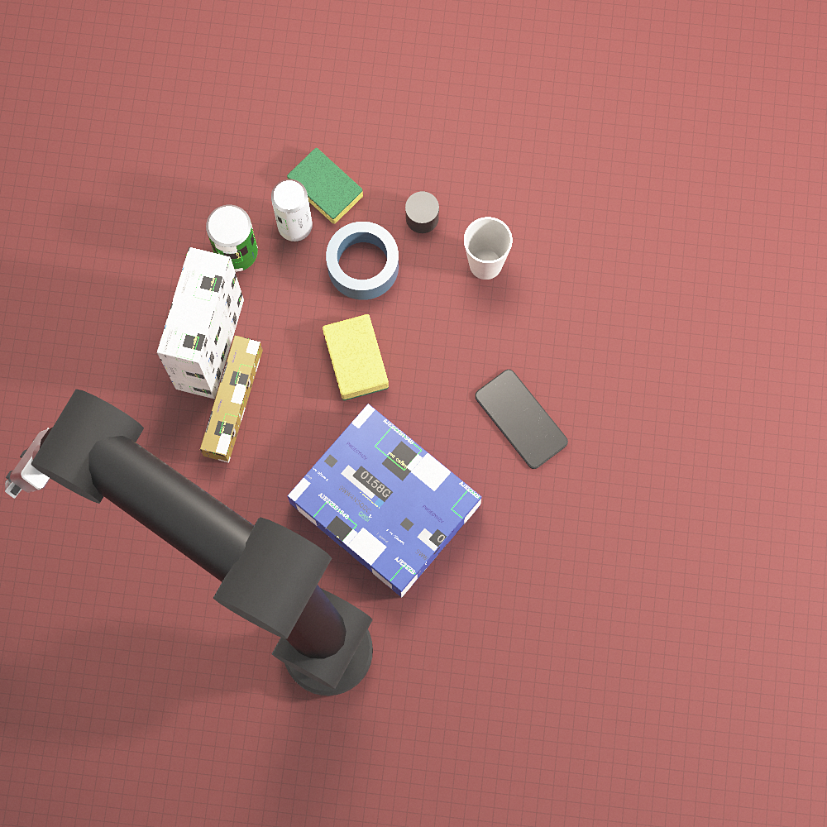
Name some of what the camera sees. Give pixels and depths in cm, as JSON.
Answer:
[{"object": "can", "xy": [292, 210], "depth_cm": 272.4}, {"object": "cup", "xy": [487, 246], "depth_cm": 283.3}]

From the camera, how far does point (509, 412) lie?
9.111ft

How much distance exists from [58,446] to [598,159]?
1.043 meters

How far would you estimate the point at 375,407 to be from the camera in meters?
2.789

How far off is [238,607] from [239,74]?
1.105 metres

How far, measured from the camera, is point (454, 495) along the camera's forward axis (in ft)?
8.828

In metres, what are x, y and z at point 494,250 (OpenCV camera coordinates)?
(0.123, -0.249, 2.836)

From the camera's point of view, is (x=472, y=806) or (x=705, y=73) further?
(x=705, y=73)

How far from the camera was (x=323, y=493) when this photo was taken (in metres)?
2.693

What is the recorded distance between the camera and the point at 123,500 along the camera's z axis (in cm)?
223.5

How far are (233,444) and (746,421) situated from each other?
765 millimetres

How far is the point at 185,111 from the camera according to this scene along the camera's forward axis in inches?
114.38

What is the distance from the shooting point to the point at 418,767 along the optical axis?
2660 mm

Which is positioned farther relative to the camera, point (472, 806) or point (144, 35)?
point (144, 35)

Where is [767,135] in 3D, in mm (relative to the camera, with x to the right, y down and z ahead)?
(548, -431, 2889)

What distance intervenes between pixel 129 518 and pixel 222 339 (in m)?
0.298

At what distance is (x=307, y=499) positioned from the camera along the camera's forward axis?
2691 mm
